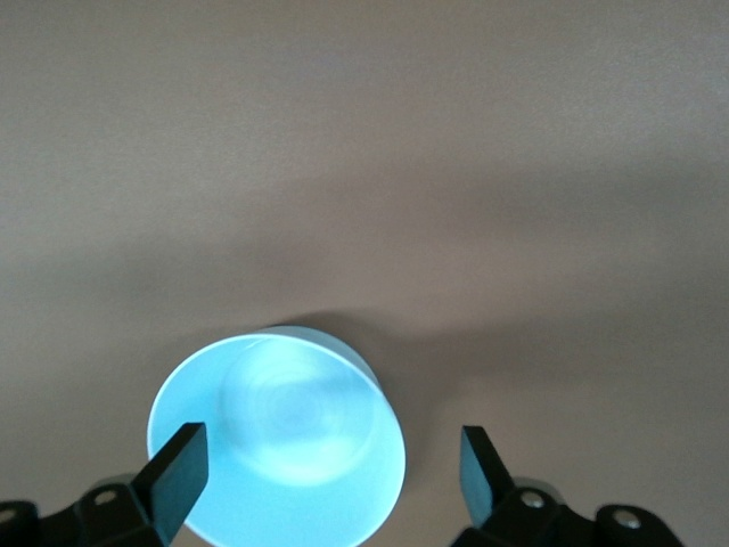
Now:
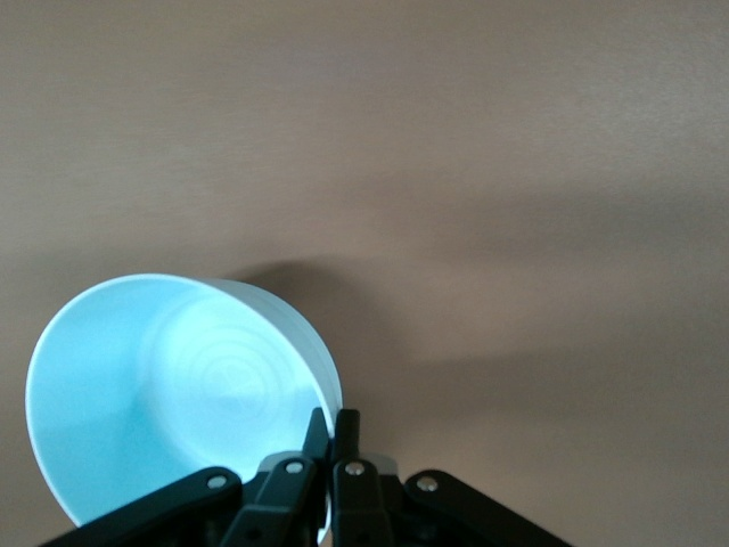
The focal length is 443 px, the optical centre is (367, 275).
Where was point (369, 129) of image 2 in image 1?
[363, 155]
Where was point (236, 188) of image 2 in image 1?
[245, 214]
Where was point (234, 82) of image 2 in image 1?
[238, 119]
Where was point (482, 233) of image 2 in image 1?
[470, 243]
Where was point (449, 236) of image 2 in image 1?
[440, 248]
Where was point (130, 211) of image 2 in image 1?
[151, 239]
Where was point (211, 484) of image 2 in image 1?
on the gripper
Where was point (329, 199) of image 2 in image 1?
[330, 220]
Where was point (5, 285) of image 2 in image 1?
[41, 311]
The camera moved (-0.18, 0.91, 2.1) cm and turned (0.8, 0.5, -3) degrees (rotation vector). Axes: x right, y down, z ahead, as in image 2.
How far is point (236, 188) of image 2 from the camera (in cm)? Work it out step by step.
Match in image 1: (245, 214)
Lens distortion: small
With the camera's turn undone = (245, 214) rotated by (-0.8, -0.5, 3) degrees = (244, 214)
Shift in y = 214 - 188 = 26 px
Pixels from centre = 214 - 275 = -61 px
Depth = (focal length * move down - pixels from centre * move ahead) / shift = (443 * 0.91 - (-61) * 2.1) / 26 = (403.13 - (-128.1)) / 26 = 531.23 / 26 = 20.4 cm
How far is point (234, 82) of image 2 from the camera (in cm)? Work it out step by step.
Match in image 1: (238, 119)
Lens distortion: small
With the camera's turn undone = (238, 119) rotated by (-0.8, -0.5, 3) degrees = (243, 119)
Shift in y = 119 - 82 = 37 px
Pixels from centre = 119 - 275 = -156 px
Depth = (focal length * move down - pixels from centre * move ahead) / shift = (443 * 0.91 - (-156) * 2.1) / 37 = (403.13 - (-327.6)) / 37 = 730.73 / 37 = 19.7 cm
